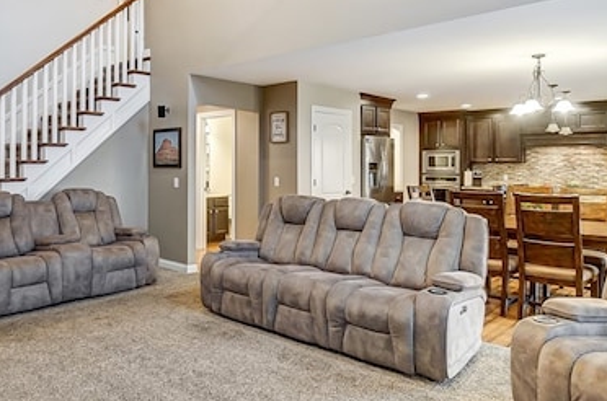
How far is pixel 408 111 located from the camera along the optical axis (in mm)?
9927

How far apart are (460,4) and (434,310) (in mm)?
2280

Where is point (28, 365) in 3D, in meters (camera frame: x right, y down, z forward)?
(-1.78, 1.06, 3.10)

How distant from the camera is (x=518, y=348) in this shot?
259 cm

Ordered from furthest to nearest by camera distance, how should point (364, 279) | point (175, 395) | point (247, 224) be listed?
1. point (247, 224)
2. point (364, 279)
3. point (175, 395)

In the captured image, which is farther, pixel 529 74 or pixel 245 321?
pixel 529 74

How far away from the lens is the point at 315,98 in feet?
22.2

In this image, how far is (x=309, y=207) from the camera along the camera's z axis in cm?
446

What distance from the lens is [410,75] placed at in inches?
242

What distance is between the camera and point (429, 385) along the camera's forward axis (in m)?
3.07

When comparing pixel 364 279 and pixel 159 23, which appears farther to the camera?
pixel 159 23

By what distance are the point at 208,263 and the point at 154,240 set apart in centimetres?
134

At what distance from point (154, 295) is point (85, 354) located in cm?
157

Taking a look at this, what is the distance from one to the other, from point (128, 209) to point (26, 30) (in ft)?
9.29

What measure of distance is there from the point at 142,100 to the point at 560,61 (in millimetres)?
4888

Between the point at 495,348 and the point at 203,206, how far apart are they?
201 inches

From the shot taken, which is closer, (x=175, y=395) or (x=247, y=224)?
(x=175, y=395)

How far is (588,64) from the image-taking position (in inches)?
213

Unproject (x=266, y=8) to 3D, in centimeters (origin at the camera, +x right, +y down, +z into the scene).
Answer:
(-39, -200, 503)

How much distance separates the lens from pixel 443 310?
3.04 metres

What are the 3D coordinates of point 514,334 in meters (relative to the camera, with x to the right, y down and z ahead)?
(1.04, 0.66, 2.62)

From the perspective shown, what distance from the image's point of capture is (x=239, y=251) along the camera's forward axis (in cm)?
448

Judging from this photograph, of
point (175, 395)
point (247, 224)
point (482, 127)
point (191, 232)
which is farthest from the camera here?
point (482, 127)
